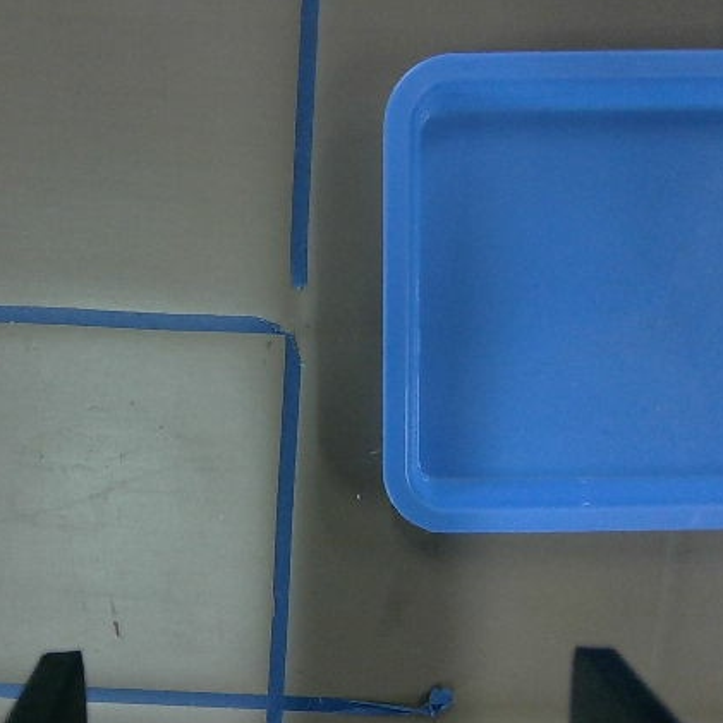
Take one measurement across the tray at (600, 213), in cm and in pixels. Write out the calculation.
Real span ≈ 26.4 cm
Edge pixels: (599, 52), (599, 529)
Span in the image = 529 - 52 = 477 px
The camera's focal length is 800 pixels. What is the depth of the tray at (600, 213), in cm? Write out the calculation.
Depth = focal length × real span / span in the image = 800 × 26.4 / 477 = 44.3 cm
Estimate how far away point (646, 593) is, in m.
0.50
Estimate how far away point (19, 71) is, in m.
0.46
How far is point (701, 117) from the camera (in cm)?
45.8
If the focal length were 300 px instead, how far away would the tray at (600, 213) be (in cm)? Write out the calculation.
Depth = focal length × real span / span in the image = 300 × 26.4 / 477 = 16.6 cm
